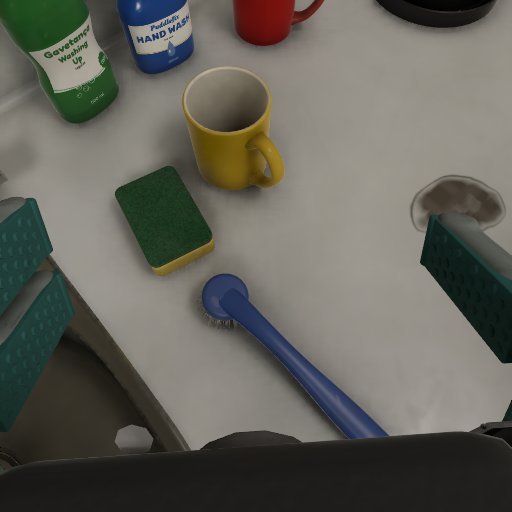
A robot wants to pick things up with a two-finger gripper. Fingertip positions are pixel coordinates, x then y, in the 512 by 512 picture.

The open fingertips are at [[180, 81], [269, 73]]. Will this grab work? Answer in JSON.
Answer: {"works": false, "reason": "slips"}

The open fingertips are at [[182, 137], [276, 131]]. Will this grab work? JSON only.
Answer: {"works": true}

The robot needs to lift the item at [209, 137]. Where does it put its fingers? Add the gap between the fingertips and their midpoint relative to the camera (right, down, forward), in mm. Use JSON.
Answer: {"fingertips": [[180, 127], [275, 127]], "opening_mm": 90, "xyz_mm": [-26, -122, 382]}

